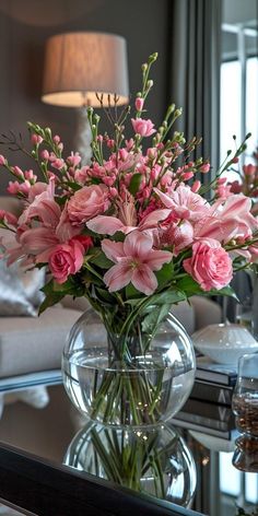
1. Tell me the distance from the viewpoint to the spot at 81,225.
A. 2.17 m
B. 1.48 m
A
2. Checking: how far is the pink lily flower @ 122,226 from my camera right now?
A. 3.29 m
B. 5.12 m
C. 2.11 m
C
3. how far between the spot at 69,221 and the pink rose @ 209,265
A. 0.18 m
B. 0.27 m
B
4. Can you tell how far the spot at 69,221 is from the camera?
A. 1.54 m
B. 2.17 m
B
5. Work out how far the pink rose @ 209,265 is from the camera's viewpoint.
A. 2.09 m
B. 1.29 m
A
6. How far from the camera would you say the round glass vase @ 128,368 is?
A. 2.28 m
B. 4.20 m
A
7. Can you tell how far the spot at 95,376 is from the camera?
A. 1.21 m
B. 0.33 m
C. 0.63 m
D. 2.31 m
D
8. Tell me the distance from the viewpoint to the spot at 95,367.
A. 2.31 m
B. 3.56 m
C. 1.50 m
A
